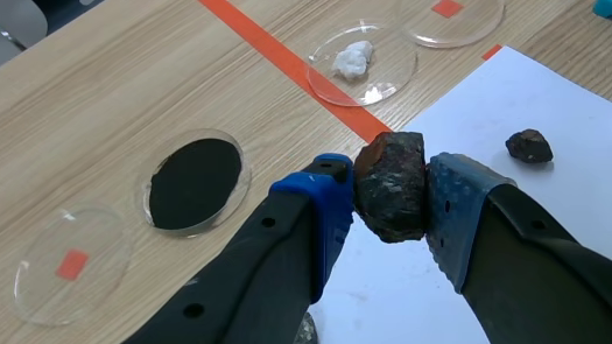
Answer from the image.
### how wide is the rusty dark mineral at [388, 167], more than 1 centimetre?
yep

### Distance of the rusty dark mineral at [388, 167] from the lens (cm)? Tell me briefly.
14.3 centimetres or so.

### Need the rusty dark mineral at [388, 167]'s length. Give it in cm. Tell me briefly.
Roughly 3.5 centimetres.

